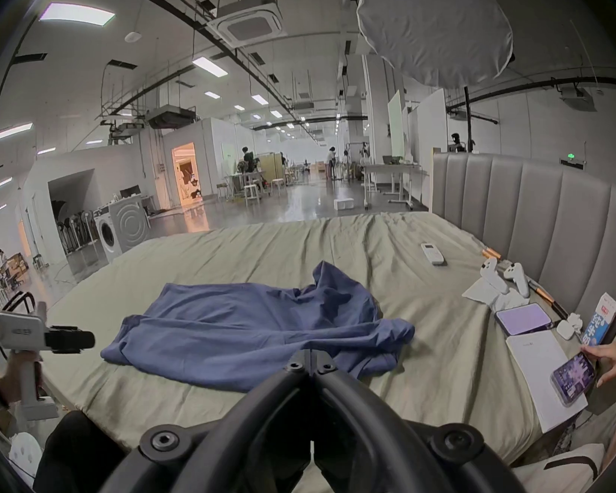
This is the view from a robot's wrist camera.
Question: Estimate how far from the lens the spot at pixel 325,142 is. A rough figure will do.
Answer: 7.1 m.

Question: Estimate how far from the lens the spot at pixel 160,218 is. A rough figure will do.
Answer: 5.7 m.

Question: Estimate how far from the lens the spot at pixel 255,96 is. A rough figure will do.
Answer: 6.2 m.

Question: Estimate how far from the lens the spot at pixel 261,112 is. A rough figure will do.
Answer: 7.0 m.

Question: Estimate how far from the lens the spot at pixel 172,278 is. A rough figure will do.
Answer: 0.6 m.

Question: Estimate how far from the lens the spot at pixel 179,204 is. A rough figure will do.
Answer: 6.9 m.

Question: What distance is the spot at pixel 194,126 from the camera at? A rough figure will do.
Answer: 6.1 m.

